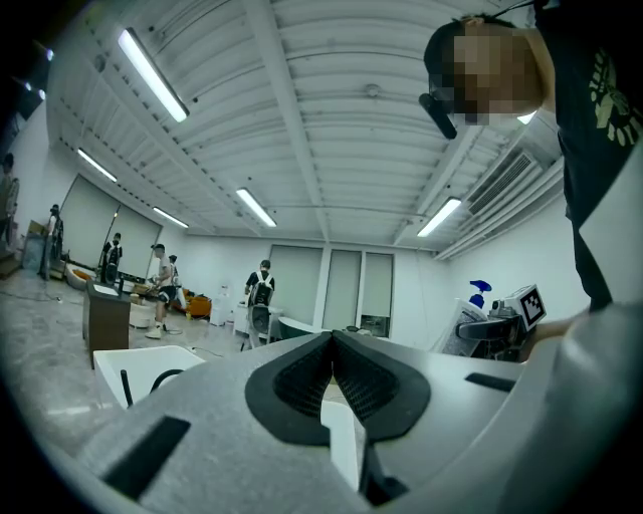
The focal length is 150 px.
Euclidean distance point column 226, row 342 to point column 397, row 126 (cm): 424
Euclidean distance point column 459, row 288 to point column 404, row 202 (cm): 270
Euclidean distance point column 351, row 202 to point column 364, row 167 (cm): 79
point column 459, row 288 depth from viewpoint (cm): 298
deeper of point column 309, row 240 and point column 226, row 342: point column 309, row 240
